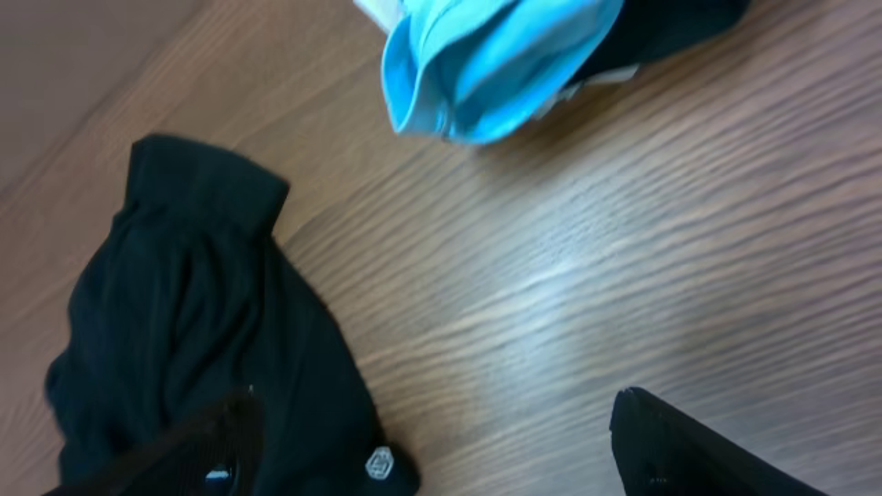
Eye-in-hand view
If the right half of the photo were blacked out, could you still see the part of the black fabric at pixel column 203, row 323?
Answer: Yes
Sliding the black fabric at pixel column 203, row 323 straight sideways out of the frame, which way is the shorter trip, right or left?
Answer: Left
